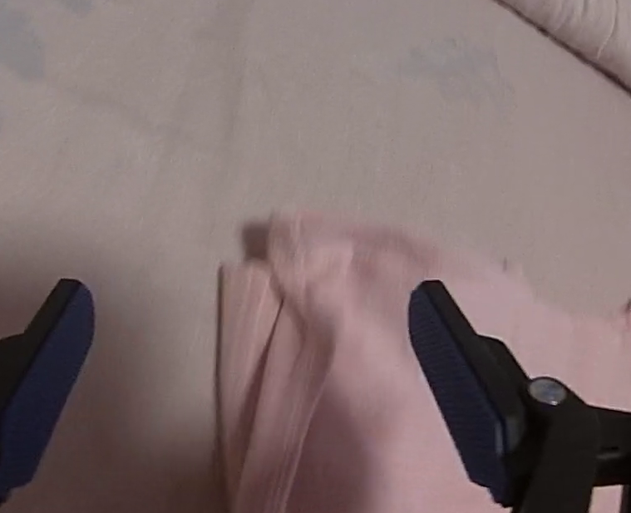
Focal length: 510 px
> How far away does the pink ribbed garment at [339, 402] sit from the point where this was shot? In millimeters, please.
That's 157 mm.
